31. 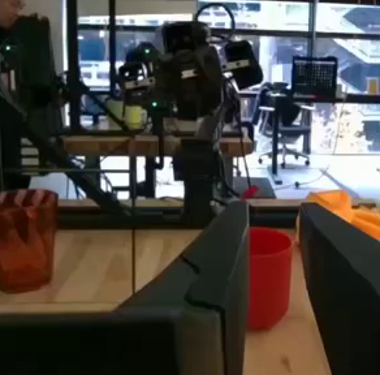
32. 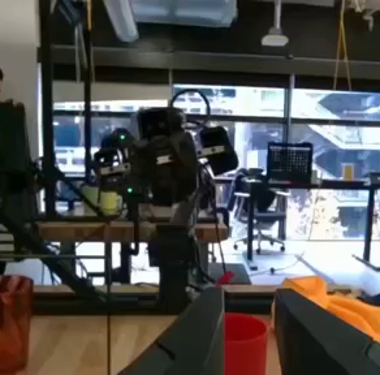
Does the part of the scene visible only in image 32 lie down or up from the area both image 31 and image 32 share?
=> Up
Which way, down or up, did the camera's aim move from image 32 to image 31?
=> Down
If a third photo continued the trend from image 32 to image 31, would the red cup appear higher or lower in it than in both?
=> Higher
